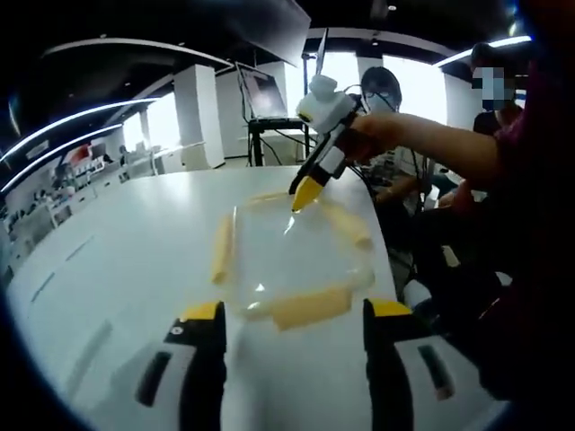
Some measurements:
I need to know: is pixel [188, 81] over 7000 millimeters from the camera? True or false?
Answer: False
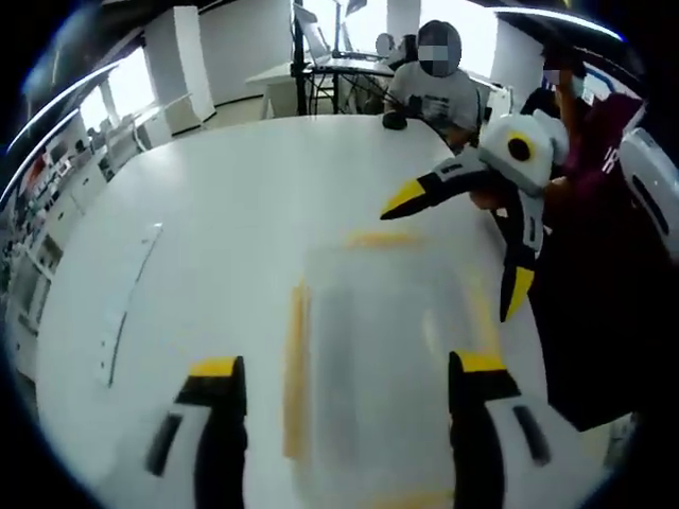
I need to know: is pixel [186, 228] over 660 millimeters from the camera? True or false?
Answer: False
